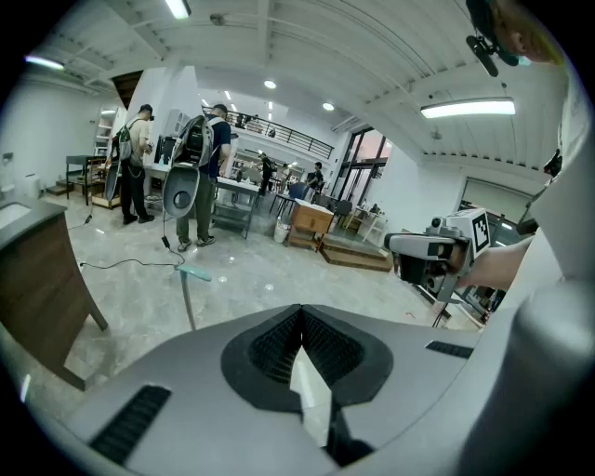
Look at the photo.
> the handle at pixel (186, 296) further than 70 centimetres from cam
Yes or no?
No.
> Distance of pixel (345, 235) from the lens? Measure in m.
3.326 metres.
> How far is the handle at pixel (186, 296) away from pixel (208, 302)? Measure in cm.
It's about 69.9 centimetres.
